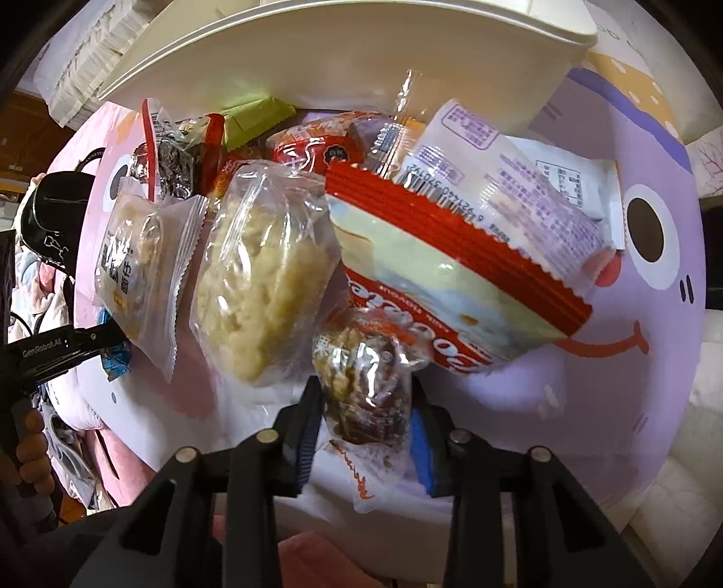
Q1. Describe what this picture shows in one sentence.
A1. A black gripper holds a small clear-wrapped snack above a pastel cartoon-face surface scattered with other packaged snacks, with a cream-coloured bin behind them and a second gripper at the left.

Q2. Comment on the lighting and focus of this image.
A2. The scene is well lit and mostly sharp, with glare on the shiny wrappers and dark corners.

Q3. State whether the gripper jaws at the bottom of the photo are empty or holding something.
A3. Holding something

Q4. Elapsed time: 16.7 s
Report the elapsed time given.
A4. 16.7 s

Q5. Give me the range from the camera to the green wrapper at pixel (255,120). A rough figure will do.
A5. I'd say 0.12 metres.

